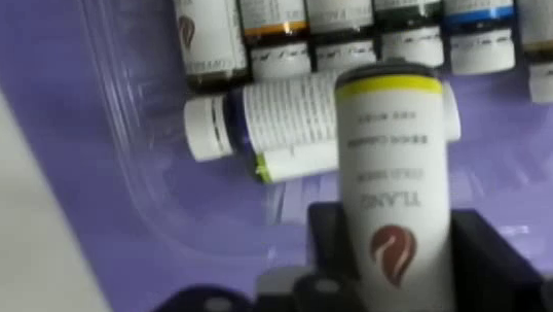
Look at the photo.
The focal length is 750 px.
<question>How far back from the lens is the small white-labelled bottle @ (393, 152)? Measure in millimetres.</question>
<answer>About 162 mm.</answer>
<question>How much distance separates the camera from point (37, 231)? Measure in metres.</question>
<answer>About 0.319 m.</answer>
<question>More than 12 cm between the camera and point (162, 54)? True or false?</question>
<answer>True.</answer>
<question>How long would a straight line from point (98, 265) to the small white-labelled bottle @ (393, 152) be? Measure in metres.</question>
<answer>About 0.193 m.</answer>
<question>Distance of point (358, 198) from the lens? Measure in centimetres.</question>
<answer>About 16.3 cm.</answer>
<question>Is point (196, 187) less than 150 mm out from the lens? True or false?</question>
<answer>False.</answer>
